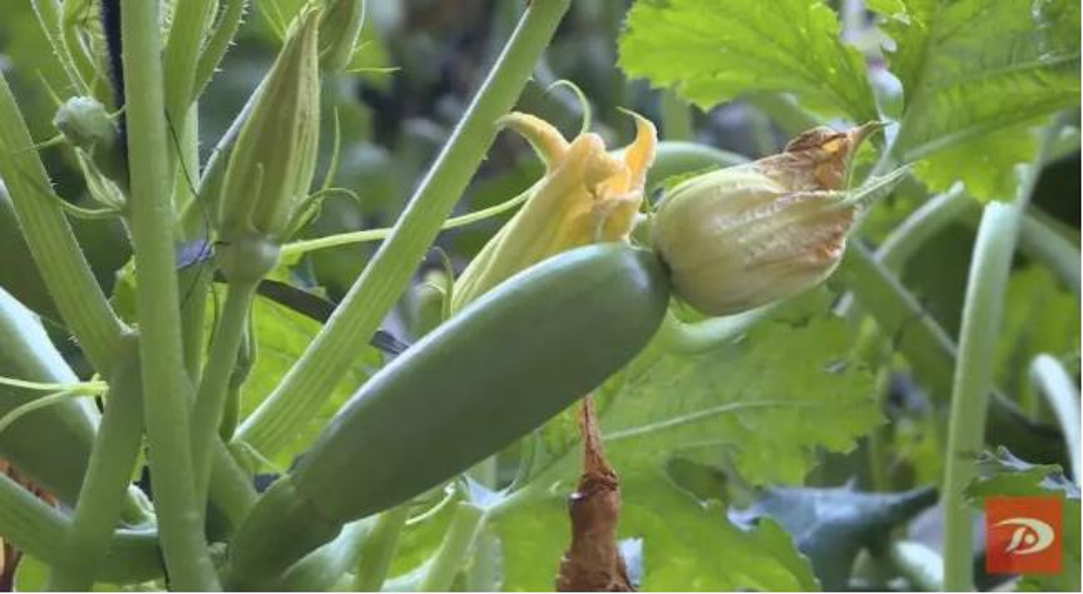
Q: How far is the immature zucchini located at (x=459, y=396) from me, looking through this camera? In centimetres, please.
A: 71.2 cm.
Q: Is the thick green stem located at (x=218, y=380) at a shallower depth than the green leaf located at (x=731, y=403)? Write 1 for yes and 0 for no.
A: 1
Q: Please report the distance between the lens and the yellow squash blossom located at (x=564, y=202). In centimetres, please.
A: 80.1 cm.
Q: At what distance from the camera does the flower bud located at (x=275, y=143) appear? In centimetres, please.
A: 74.4 cm.
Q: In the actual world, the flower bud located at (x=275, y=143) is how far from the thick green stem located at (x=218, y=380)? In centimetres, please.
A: 7.7 cm.
